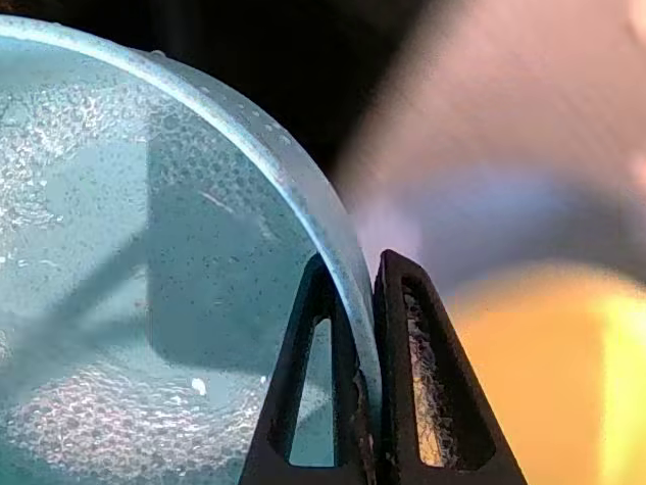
Q: How far into the scene is the surface at column 77, row 152, counting from the camera, in cm? Leave out the unit.
A: 16.6
Q: Is the surface at column 185, row 265 less than 7.8 cm from the camera?
A: No
Q: Of the surface at column 585, row 50 and the surface at column 59, row 376, is the latter farther from the camera?
A: No
Q: How far apart, point to point, are the surface at column 246, row 281 and the surface at column 185, row 265, in cm? Leave out the unit.
A: 1.7
Q: Give me the range from the camera to the surface at column 246, row 281. I need it in cm. Leave out the unit.
A: 17.2
Q: Checking: how far is the surface at column 144, row 186 from the surface at column 59, row 376, in cm? Leave out the unit.
A: 5.9
